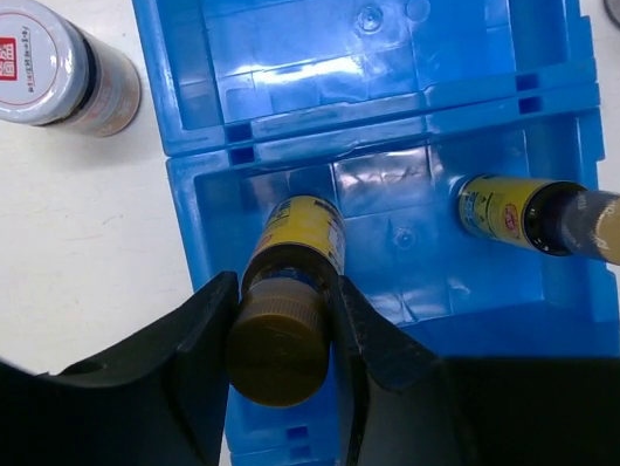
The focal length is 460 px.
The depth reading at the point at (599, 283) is 0.28 metres.
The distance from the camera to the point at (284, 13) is 0.31 metres.
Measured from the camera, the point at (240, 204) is 0.32 metres away.
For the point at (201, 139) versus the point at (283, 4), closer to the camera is the point at (201, 139).
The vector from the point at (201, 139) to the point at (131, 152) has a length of 0.13 metres.
